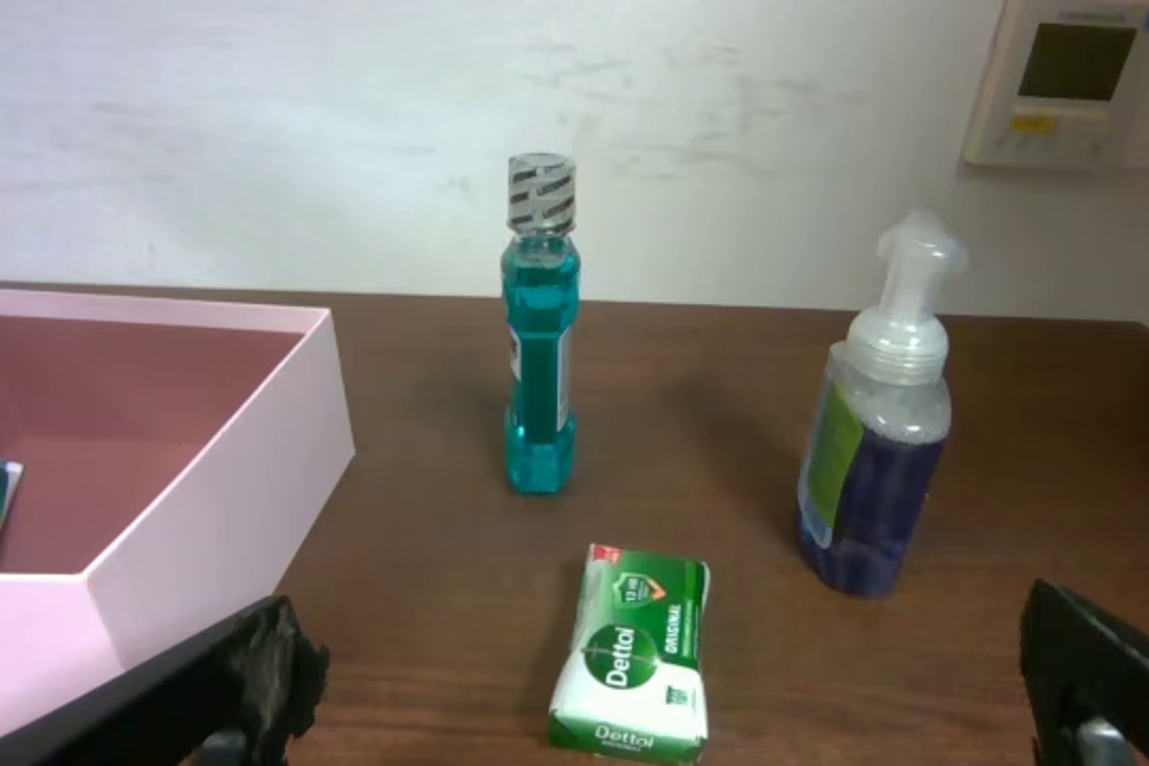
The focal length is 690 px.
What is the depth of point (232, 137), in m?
0.544
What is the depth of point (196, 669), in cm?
7.4
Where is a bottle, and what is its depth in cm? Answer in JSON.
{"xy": [884, 413], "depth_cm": 29.5}
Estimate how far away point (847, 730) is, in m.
0.272
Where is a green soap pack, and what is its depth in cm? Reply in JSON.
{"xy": [628, 703], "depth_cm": 24.3}
